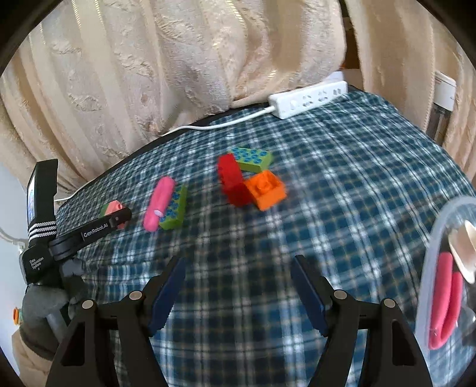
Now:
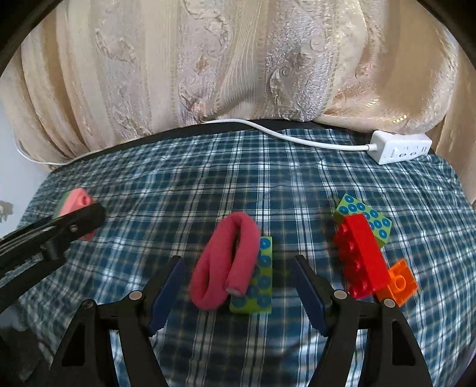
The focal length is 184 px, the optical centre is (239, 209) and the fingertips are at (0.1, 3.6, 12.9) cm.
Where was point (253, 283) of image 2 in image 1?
[169, 208]
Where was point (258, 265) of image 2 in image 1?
[172, 199]
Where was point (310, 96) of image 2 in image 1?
[214, 93]
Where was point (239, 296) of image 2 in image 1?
[162, 216]
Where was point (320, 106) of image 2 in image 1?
[226, 96]
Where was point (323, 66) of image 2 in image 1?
[211, 71]
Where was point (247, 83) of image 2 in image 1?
[175, 101]
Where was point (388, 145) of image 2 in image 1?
[280, 102]
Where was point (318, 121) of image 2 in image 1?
[234, 107]
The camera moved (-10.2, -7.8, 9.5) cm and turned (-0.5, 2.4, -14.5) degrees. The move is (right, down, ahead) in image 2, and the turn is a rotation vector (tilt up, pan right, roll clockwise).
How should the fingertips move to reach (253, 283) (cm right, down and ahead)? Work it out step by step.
Same point in image 1: (169, 208)
Lens distortion: small
Without the rotation = (169, 208) rotated by (0.5, -2.4, 14.5) degrees = (163, 188)
Shift in y = 188 - 283 = -95 px
Pixels from centre = 188 - 209 = -21 px
Depth = (focal length × move down - pixels from centre × move ahead) / shift = (184 × (-7.8) - (-21) × 9.5) / (-95) = (-1435.2 - (-199.5)) / (-95) = -1235.7 / (-95) = 13.0 cm
Right of the camera ≈ 1.0 cm
Down from the camera ≈ 5.5 cm
From the fingertips = (right, down, depth) - fingertips = (1.0, 5.5, 13.0) - (0.1, 3.6, 12.9) = (0.9, 1.9, 0.1) cm
Would the fingertips close on that exact spot? no
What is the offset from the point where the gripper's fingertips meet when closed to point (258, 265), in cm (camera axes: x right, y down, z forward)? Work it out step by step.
Same point in image 1: (172, 199)
Lens distortion: small
Without the rotation = (172, 199) rotated by (0.5, -2.4, 14.5) degrees = (168, 180)
Shift in x = 168 - 258 = -90 px
Pixels from centre = 168 - 239 = -71 px
Depth = (focal length × move right - pixels from centre × move ahead) / shift = (184 × (-10.2) - (-71) × 9.5) / (-90) = (-1876.8 - (-674.5)) / (-90) = -1202.3 / (-90) = 13.4 cm
Right of the camera = (x - centre x) × depth / focal length = (258 - 239) × 13.4 / 184 = 1.4 cm
Down from the camera = (y - centre y) × depth / focal length = (265 - 209) × 13.4 / 184 = 4.1 cm
From the fingertips = (right, down, depth) - fingertips = (1.4, 4.1, 13.4) - (0.1, 3.6, 12.9) = (1.3, 0.5, 0.5) cm
Would the fingertips close on that exact spot? yes
